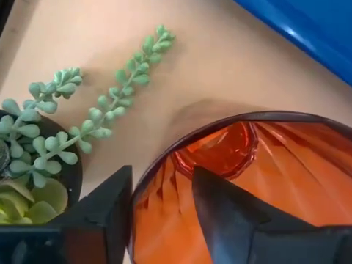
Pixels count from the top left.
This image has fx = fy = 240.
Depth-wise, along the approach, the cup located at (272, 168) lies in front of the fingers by 4.8 cm.
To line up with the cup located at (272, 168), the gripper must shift right.
